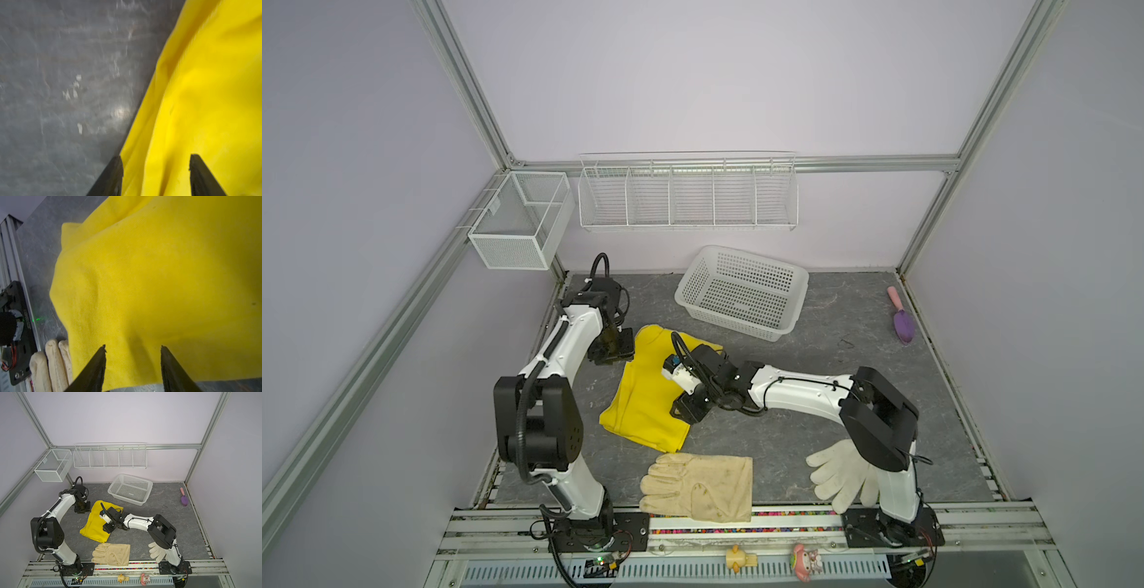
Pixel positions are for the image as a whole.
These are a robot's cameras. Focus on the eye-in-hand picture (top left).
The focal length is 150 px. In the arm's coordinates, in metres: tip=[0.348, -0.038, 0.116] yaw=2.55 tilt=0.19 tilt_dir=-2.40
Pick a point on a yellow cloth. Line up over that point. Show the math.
Yellow cloth: at (250, 76)
Where the gripper would land: (148, 101)
Gap right in the image ~ 0.114 m
Gap up in the image ~ 0.029 m
Image right, in the arm's axes = (cos(yaw), sin(yaw)) = (cos(2.55), sin(2.55)) = (-0.830, 0.558)
Image up, in the arm's axes = (-sin(yaw), cos(yaw)) = (-0.558, -0.830)
Move = gap right * image right + gap up * image up = 0.114 * (-0.830, 0.558) + 0.029 * (-0.558, -0.830) = (-0.111, 0.040) m
New position = tip + move = (0.348, -0.038) + (-0.111, 0.040) = (0.237, 0.002) m
Length of the move = sqrt((-0.111)**2 + 0.040**2) = 0.118 m
Already lined up (within 0.02 m)? 0.118 >= 0.02, so no
